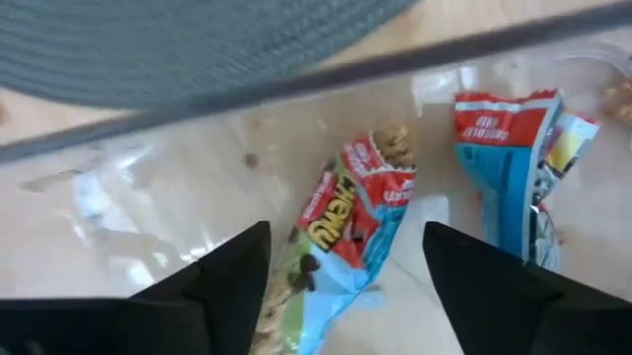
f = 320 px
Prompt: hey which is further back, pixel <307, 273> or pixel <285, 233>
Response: Probably pixel <285, 233>.

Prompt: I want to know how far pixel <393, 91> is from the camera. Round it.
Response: The depth is 10 centimeters.

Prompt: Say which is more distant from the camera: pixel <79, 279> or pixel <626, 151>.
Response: Farther: pixel <79, 279>

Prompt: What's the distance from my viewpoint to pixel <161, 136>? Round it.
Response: Pixel <161, 136> sits about 12 centimeters away.

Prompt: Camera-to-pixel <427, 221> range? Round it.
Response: 11 centimeters or so.

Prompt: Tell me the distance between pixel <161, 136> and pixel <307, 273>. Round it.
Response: Straight line: 7 centimeters.

